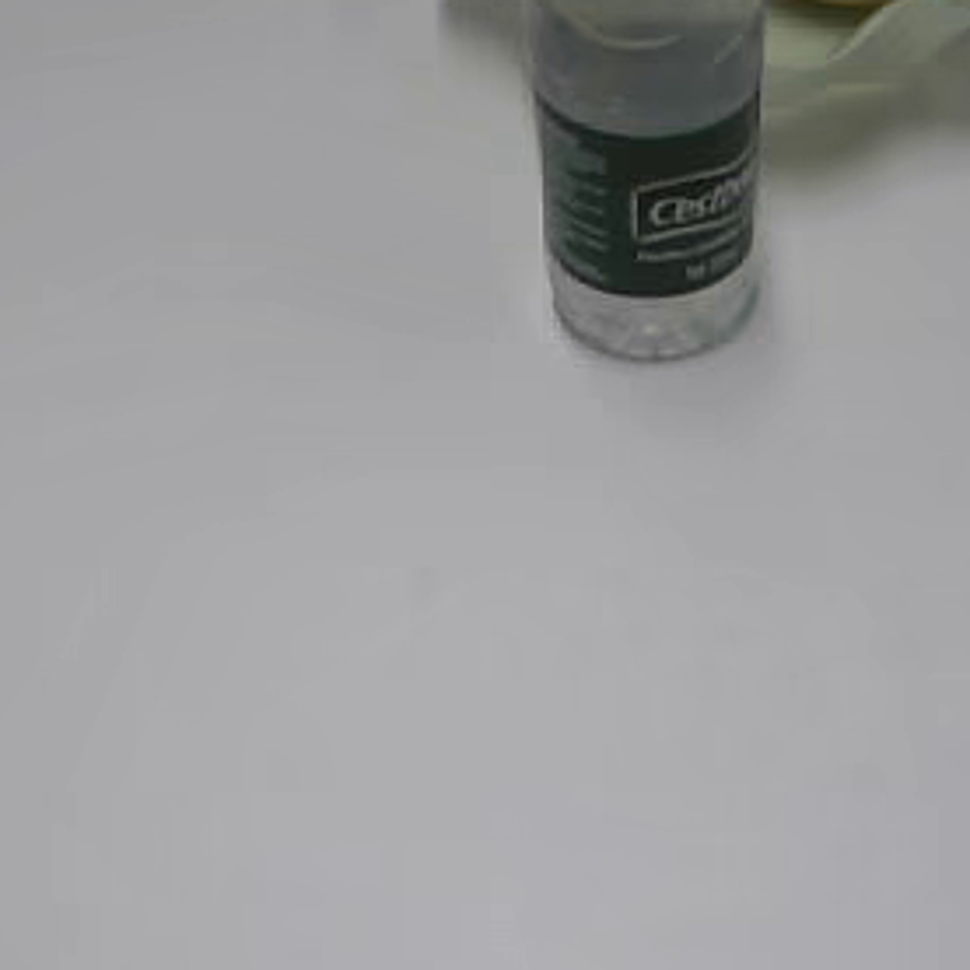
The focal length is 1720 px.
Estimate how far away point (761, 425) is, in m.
0.47
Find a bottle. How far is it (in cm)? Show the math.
Location: (649, 1)
Edge pixels: (541, 126), (758, 126)
Apparent size = 758 - 541 = 217 px
True size: about 5.4 cm
Distance = focal length * true size / apparent size = 1720 * 5.4 / 217 = 42.8 cm
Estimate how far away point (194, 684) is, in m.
0.41
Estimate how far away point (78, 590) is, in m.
0.43
